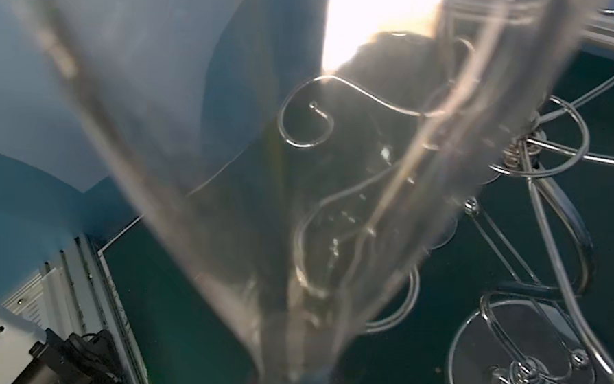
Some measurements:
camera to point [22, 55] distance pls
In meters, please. 0.624 m
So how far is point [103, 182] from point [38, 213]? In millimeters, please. 110 mm
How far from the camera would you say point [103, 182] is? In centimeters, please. 79.4 cm
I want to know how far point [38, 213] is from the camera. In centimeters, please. 75.5 cm
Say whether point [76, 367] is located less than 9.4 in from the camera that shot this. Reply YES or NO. NO
